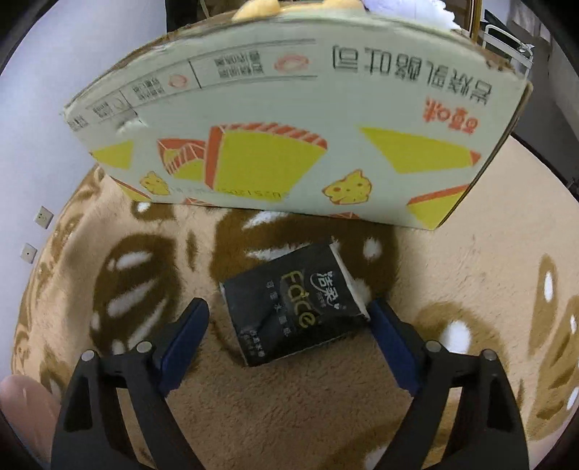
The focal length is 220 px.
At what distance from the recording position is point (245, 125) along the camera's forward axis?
7.9 cm

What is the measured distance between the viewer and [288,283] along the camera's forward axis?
10.8cm

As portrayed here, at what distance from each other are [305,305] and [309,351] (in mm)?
32

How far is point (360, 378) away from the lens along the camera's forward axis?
10.1cm

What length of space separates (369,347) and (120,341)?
0.591 ft

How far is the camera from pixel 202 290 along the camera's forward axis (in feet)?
0.440

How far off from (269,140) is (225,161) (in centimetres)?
2.9

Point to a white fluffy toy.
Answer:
(409, 9)

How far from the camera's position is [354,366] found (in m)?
0.104

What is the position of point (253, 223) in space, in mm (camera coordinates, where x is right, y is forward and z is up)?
(-23, 147, 11)

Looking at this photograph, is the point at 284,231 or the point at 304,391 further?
the point at 284,231

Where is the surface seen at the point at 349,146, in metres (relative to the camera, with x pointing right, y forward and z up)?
(0.024, 0.081, 0.037)

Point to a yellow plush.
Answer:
(259, 9)

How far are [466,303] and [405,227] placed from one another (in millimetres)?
68

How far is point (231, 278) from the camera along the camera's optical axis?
116 millimetres

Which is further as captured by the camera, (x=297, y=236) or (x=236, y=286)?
(x=297, y=236)

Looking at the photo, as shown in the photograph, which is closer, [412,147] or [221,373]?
[412,147]

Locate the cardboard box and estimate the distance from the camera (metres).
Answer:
(282,119), 0.074 metres

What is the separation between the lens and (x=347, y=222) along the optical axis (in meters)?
0.137

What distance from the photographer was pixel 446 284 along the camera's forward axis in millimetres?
113
